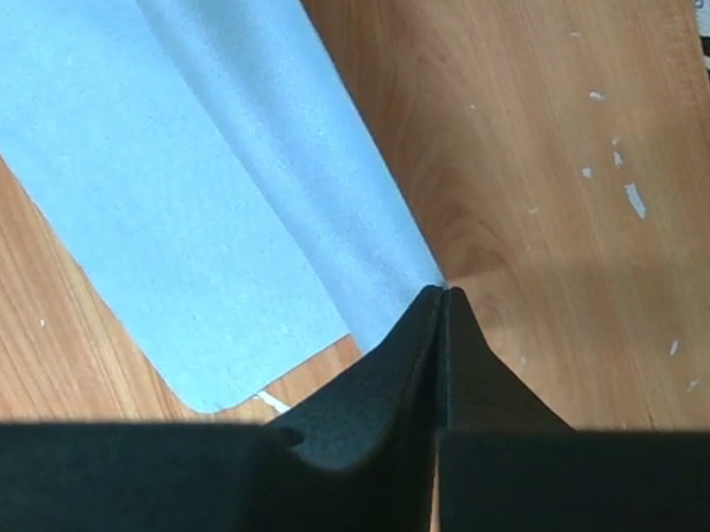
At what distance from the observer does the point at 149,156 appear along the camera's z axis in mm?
202

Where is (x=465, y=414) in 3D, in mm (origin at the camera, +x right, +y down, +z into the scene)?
(13, 17, 83)

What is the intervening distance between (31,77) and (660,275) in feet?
0.57

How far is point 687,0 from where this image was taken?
0.483 feet

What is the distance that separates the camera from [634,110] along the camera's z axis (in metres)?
0.16

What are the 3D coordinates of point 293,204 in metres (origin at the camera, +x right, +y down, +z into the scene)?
(-0.013, -0.014, 0.164)

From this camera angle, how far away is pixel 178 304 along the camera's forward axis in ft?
0.70

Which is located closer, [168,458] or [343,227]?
[168,458]

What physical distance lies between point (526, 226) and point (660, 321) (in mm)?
40

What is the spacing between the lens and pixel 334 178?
157 millimetres

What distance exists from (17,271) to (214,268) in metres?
0.06

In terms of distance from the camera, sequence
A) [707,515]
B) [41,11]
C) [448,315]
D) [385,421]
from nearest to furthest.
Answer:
[707,515] → [385,421] → [448,315] → [41,11]

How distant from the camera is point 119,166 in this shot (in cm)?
20.6

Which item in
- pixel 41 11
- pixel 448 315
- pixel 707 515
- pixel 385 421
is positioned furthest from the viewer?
pixel 41 11

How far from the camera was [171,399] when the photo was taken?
0.23 metres

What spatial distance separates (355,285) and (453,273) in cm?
3.2

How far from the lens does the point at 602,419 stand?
18.3 centimetres

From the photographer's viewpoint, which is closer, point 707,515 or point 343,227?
point 707,515

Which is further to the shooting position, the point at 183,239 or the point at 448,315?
the point at 183,239

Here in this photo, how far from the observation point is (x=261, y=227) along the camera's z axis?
198mm

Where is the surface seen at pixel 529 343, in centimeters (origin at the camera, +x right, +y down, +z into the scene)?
(4.5, 2.0, 18.4)

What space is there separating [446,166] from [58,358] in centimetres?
13.3

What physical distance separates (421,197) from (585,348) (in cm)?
5.6
